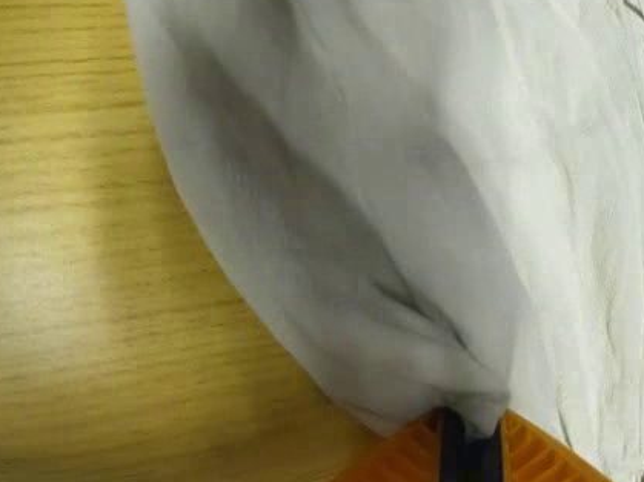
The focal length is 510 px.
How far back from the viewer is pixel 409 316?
131mm

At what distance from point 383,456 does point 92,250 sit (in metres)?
0.090

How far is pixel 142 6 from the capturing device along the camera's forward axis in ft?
0.371

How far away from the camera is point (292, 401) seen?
0.135 meters

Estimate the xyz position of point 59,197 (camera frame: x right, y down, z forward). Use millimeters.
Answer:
(-67, -10, 111)

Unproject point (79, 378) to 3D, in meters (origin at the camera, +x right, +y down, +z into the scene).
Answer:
(-0.065, 0.040, 0.113)

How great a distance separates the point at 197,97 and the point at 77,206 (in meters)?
0.044

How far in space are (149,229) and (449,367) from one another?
0.295ft

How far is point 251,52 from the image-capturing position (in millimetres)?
120

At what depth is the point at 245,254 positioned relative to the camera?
13.0 cm

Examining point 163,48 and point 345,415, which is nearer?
point 163,48

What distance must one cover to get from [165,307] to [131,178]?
0.037 m

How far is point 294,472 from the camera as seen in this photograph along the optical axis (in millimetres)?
134

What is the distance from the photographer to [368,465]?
0.105 meters

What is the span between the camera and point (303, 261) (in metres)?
0.130

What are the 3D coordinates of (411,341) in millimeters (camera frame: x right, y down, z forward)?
(23, 32, 132)

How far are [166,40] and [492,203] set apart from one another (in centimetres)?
10.7

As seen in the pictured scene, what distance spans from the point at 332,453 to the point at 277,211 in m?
0.083

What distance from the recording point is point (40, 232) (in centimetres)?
11.0
